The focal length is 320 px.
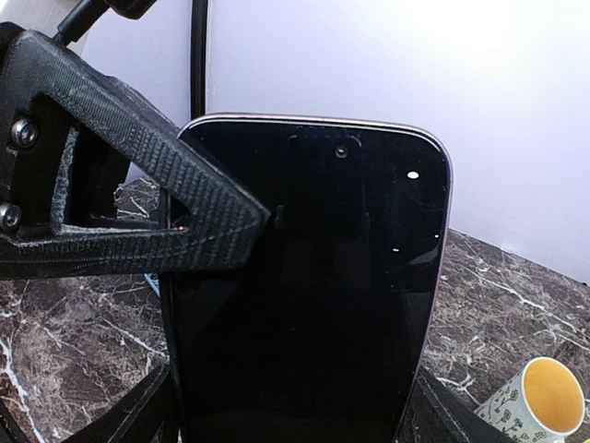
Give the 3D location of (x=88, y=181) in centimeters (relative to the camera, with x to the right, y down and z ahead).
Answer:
(-6.8, -1.4, 9.4)

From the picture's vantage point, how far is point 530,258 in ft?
1.89

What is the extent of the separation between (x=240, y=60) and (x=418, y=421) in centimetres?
78.4

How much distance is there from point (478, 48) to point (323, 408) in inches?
24.92

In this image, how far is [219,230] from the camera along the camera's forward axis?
2.67 inches

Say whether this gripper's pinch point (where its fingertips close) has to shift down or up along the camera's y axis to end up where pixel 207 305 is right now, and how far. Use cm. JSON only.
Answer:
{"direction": "up", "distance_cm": 3.1}

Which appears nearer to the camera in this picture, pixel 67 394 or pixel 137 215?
pixel 67 394

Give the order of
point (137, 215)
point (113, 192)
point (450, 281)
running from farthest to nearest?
point (137, 215)
point (450, 281)
point (113, 192)

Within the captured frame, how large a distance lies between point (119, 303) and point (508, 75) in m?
0.75

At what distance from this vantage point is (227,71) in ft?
2.39

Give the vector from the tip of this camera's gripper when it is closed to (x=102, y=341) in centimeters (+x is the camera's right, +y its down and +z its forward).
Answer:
(-22.7, 9.5, 23.2)

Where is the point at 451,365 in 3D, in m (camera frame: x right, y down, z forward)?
(0.216, 0.187, 0.347)

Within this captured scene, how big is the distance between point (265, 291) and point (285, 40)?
68.9cm

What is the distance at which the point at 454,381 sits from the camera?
0.33m

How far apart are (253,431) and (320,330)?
0.04m

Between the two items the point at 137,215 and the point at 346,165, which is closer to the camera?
the point at 346,165

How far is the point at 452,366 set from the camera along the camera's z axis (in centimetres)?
34.4

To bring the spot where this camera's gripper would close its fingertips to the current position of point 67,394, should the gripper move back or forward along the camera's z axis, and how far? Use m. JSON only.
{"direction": "forward", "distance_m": 0.166}

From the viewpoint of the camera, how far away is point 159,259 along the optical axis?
67mm

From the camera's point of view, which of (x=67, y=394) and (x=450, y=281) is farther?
(x=450, y=281)

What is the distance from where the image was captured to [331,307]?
78 millimetres

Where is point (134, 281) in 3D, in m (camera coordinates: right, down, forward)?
(-0.220, 0.086, 0.415)

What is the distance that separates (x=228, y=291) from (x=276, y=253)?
0.62 inches

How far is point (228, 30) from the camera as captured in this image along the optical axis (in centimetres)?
67.1

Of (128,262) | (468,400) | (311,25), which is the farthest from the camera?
(311,25)

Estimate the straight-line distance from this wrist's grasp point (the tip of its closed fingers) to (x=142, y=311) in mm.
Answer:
346

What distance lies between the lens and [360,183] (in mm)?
72
